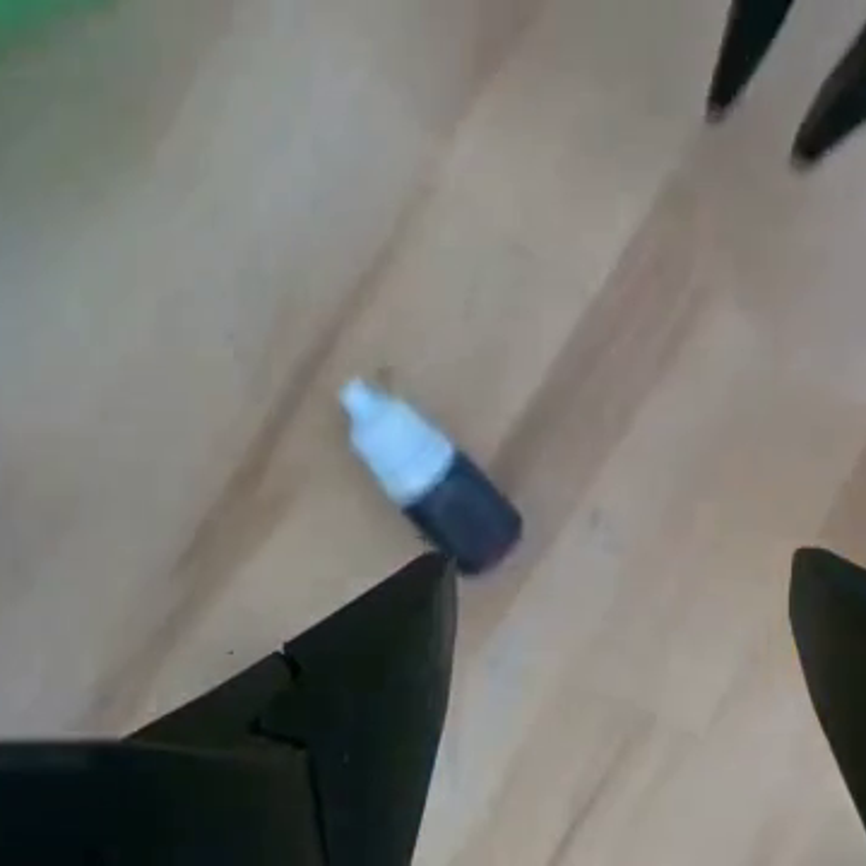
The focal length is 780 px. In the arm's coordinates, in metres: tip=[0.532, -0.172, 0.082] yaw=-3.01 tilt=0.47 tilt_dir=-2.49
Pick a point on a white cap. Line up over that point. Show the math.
White cap: pixel (426, 484)
Spot straight below the gripper: (476, 498)
Error right in the image ≈ -0.012 m
Error up in the image ≈ 0.004 m
Image right, in the arm's axes = (cos(yaw), sin(yaw)) = (cos(-3.01), sin(-3.01)) = (-0.991, -0.131)
Image up, in the arm's axes = (-sin(yaw), cos(yaw)) = (0.131, -0.991)
Move = error right × image right + error up × image up = -0.012 × (-0.991, -0.131) + 0.004 × (0.131, -0.991) = (0.012, -0.002) m
Goal = tip + move = (0.532, -0.172) + (0.012, -0.002) = (0.544, -0.174) m
Distance to move = √(0.012² + (-0.002)²) = 0.012 m
Already lined up (within 0.02 m)? 0.012 < 0.02, so yes
